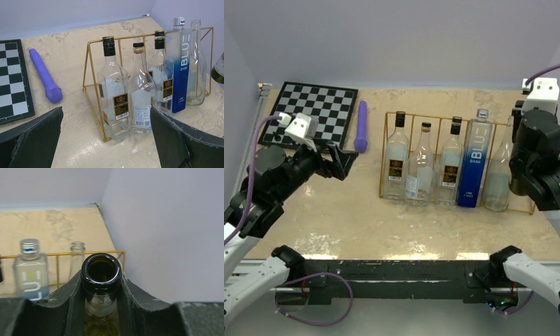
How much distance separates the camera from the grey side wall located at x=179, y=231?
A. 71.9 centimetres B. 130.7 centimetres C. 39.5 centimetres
C
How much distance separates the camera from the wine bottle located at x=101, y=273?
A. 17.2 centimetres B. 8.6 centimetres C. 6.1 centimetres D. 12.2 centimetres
D
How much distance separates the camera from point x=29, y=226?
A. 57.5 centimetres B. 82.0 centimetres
A
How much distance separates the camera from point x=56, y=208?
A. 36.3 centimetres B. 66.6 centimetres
B
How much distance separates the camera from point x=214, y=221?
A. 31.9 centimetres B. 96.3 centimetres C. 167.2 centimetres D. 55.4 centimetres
A
